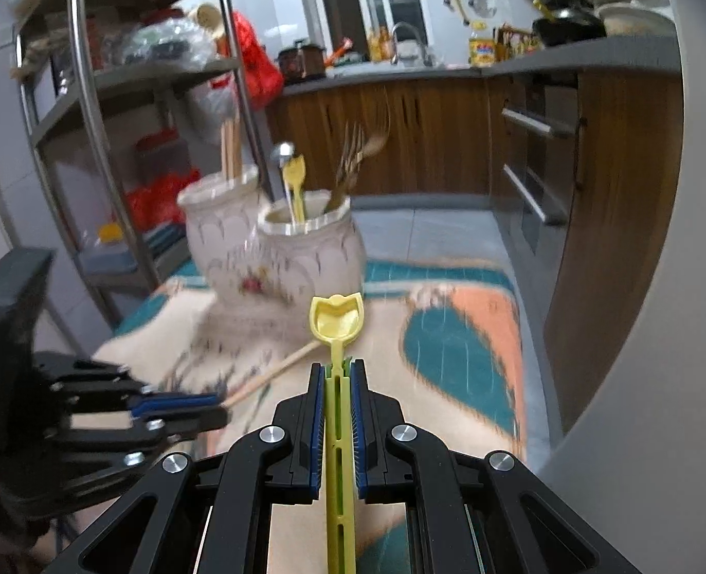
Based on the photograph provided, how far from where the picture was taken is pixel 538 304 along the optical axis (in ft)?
2.635

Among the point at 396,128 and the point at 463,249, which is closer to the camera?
the point at 463,249

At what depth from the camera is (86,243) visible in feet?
2.067

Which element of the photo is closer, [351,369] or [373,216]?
[351,369]

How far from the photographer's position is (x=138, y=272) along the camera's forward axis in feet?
1.813

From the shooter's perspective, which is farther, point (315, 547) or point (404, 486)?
point (315, 547)

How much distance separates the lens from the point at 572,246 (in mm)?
549

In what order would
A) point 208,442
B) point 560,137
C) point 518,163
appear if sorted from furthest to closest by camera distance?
point 518,163, point 560,137, point 208,442

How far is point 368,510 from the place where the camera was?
14.5 cm

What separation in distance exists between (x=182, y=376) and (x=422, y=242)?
1.318 meters

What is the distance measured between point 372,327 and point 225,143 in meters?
0.238

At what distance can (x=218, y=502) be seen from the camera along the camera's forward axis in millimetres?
52

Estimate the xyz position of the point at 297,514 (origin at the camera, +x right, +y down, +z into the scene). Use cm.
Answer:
(-3.1, 13.1, 14.7)

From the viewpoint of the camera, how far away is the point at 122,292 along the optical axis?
2.573 ft

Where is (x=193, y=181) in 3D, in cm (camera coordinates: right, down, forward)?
(-42.3, -28.4, 73.6)

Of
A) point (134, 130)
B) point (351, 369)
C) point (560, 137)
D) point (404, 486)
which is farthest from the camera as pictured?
point (134, 130)

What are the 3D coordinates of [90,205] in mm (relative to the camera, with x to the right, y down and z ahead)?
(-757, -244, 663)

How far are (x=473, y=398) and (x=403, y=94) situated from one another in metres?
1.580

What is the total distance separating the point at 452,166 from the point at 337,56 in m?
1.202

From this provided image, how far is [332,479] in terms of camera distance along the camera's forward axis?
91 millimetres

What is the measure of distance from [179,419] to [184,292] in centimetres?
25.7

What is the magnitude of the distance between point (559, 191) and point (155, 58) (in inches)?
37.62

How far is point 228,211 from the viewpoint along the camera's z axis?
0.251 meters
